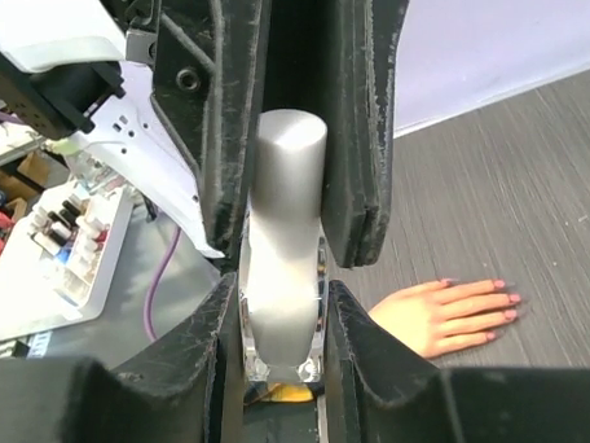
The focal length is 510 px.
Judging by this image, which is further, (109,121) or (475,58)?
(475,58)

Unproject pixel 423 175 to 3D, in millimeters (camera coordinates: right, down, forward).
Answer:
(181, -64, 711)

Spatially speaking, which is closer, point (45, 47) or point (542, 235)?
point (45, 47)

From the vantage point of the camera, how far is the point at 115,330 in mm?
774

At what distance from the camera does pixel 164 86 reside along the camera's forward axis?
15.0 cm

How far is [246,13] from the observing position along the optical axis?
104 mm

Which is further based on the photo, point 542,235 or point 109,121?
point 542,235

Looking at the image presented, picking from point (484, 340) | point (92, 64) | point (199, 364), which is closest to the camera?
point (199, 364)

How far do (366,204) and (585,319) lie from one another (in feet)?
1.627

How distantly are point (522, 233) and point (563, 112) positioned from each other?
206 millimetres

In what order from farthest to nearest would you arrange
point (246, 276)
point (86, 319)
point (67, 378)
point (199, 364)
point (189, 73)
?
point (86, 319) → point (189, 73) → point (246, 276) → point (199, 364) → point (67, 378)

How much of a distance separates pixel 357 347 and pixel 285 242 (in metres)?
0.033

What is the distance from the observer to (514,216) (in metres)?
0.606

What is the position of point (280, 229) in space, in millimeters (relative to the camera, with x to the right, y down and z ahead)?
(-3, 2, 112)

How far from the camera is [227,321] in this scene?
10.3 centimetres

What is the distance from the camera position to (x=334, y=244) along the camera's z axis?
0.342 feet

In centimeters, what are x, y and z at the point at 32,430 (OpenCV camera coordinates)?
(-1.6, 1.3, 3.1)

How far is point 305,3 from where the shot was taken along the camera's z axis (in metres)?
0.125

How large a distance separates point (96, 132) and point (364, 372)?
0.451 metres

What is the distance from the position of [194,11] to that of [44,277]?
0.812 meters

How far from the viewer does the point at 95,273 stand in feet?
2.689

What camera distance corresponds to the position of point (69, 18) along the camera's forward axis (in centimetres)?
33.6

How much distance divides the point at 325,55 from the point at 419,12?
671mm
